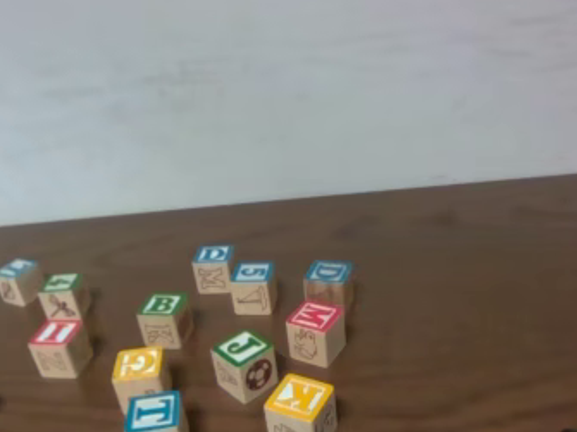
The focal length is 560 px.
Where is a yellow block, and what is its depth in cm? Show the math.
Location: (298, 398)
Opposite edges: (275, 390), (323, 404)
Apparent size = sqrt((323 - 275)^2 + (404 - 390)^2) = 50 px
Real size ≈ 2.8 cm
Distance = focal length * real size / apparent size = 560 * 2.8 / 50 = 31.4 cm
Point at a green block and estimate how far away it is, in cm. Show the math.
Location: (245, 345)
Opposite edges: (224, 357), (263, 338)
Apparent size = sqrt((263 - 224)^2 + (357 - 338)^2) = 43 px
Real size ≈ 2.8 cm
Distance = focal length * real size / apparent size = 560 * 2.8 / 43 = 36.5 cm
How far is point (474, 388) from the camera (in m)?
0.337
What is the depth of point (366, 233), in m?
0.527
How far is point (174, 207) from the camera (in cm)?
64.0
